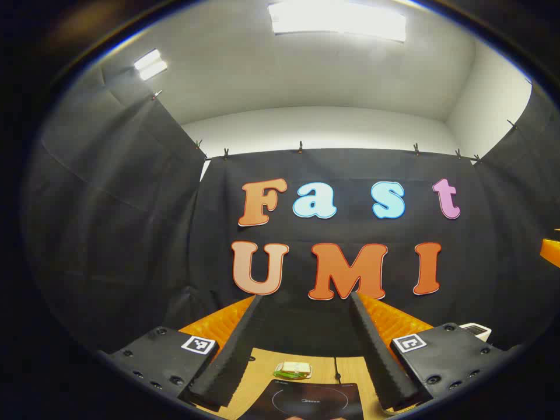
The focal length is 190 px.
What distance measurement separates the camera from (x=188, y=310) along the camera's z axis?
0.725m

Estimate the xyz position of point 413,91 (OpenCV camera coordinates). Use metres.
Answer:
(1.522, -1.635, 1.297)

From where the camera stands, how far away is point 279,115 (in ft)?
6.577

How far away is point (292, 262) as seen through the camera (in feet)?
2.517

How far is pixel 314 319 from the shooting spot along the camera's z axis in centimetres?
62.9

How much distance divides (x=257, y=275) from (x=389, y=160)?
38.11 inches

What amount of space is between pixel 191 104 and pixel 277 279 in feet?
8.827

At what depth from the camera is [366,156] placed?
0.911 metres

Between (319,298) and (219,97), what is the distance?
8.647ft

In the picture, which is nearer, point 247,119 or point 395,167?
point 395,167

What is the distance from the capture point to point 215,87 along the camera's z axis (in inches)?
68.28

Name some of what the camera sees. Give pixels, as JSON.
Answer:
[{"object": "wooden table", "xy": [261, 373]}, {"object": "black induction cooktop", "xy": [308, 401]}]

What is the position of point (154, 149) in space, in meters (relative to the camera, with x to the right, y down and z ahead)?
(-0.651, -0.344, 0.735)

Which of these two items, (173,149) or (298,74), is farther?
(298,74)

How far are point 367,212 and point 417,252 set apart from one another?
31.4 cm

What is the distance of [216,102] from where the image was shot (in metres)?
2.001

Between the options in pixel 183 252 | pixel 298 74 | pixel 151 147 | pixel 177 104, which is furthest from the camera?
pixel 177 104

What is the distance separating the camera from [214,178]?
3.572 feet
